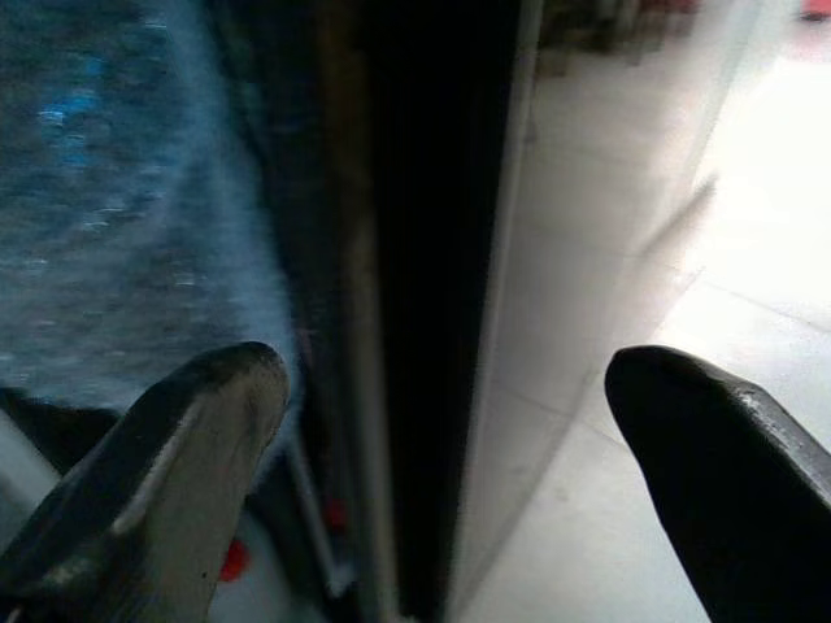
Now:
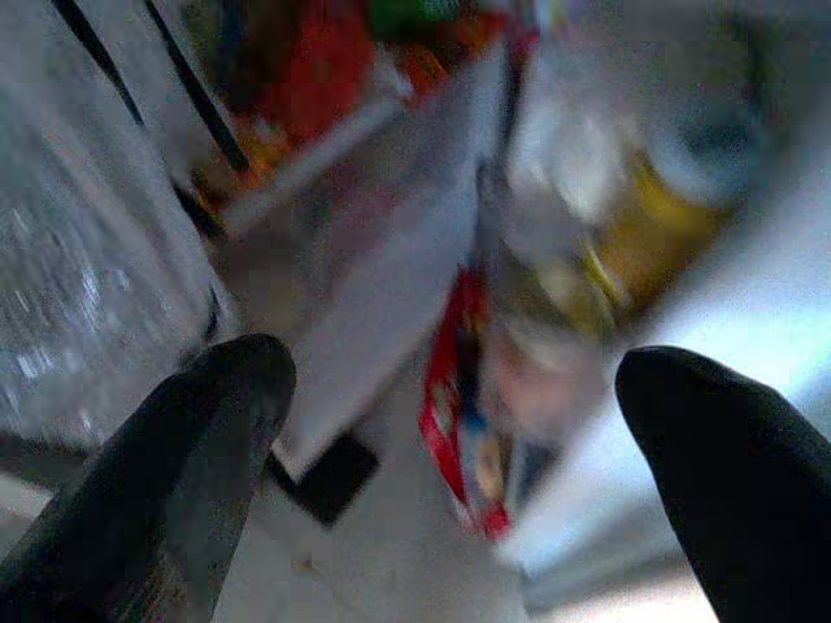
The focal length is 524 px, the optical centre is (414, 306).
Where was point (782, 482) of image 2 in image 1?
on the gripper
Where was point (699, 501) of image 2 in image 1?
on the gripper
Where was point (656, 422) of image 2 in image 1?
on the gripper
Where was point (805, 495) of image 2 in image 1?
on the gripper
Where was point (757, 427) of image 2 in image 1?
on the gripper
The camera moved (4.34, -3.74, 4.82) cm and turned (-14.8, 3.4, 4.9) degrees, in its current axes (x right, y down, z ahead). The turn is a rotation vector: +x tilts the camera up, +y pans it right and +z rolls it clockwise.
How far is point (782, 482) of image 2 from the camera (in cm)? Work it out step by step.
In image 1: it moves with the camera, so can't triangulate
Estimated depth ≈ 6.4 cm
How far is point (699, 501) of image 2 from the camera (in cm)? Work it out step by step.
In image 1: it moves with the camera, so can't triangulate
Estimated depth ≈ 8.0 cm
